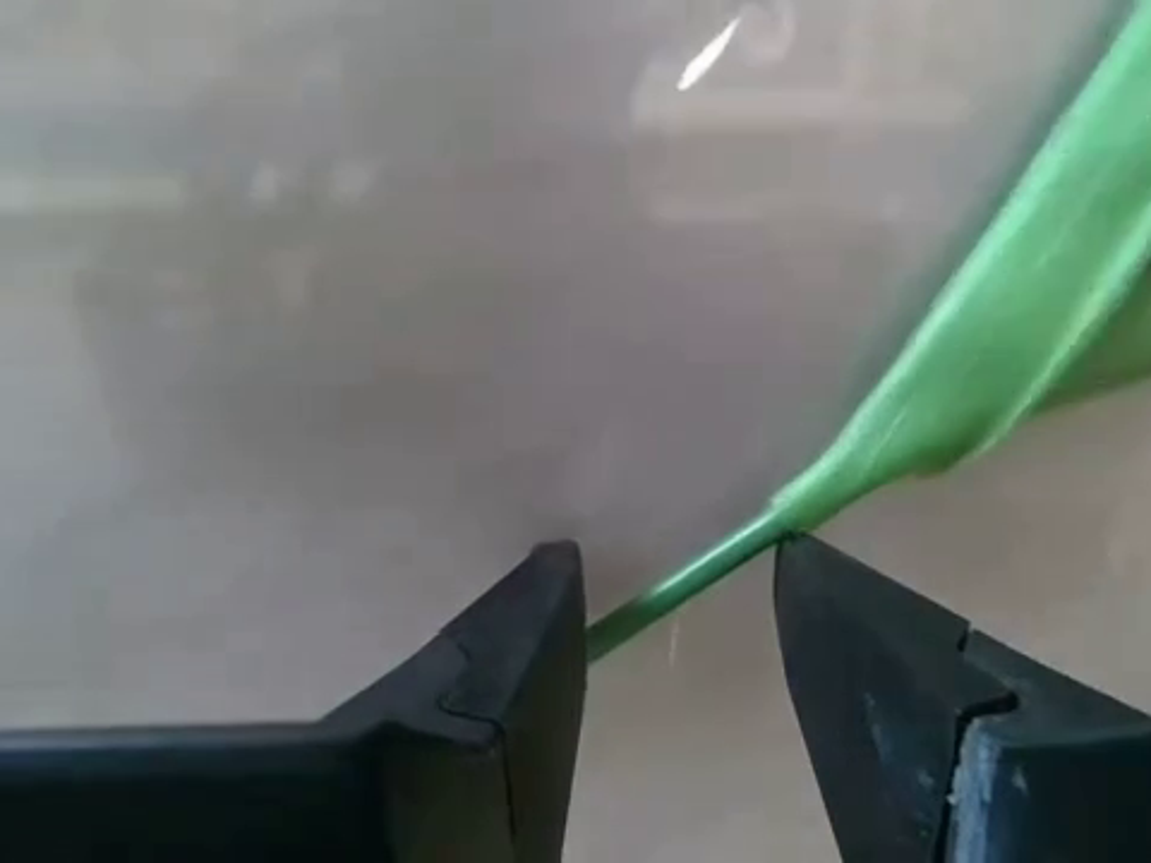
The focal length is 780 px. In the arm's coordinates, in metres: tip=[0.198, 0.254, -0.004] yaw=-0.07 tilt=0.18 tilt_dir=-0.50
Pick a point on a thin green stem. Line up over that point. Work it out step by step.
Thin green stem: pixel (682, 578)
Spot straight below the gripper: (695, 555)
Offset right in the picture: about -0.002 m
Offset up in the picture: about -0.004 m
Picture right, in the arm's axes = (cos(yaw), sin(yaw)) = (cos(-0.07), sin(-0.07)) = (0.998, -0.070)
Picture up, in the arm's axes = (-sin(yaw), cos(yaw)) = (0.070, 0.998)
Move = offset right * picture right + offset up * picture up = -0.002 * (0.998, -0.070) + (-0.004) * (0.070, 0.998) = (-0.002, -0.004) m
New position = tip + move = (0.198, 0.254) + (-0.002, -0.004) = (0.196, 0.250) m
Length of the move = sqrt((-0.002)^2 + (-0.004)^2) = 0.004 m
Lined up before moving (within 0.02 m)? 0.004 < 0.02, so yes
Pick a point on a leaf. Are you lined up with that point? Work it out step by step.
Leaf: pixel (1017, 336)
Spot straight below the gripper: (695, 555)
Offset right in the picture: about 0.036 m
Offset up in the picture: about 0.035 m
Picture right, in the arm's axes = (cos(yaw), sin(yaw)) = (cos(-0.07), sin(-0.07)) = (0.998, -0.070)
Picture up, in the arm's axes = (-sin(yaw), cos(yaw)) = (0.070, 0.998)
Move = offset right * picture right + offset up * picture up = 0.036 * (0.998, -0.070) + 0.035 * (0.070, 0.998) = (0.038, 0.032) m
New position = tip + move = (0.198, 0.254) + (0.038, 0.032) = (0.236, 0.286) m
Length of the move = sqrt(0.038^2 + 0.032^2) = 0.050 m
Lined up (within 0.02 m)? 0.050 >= 0.02, so no
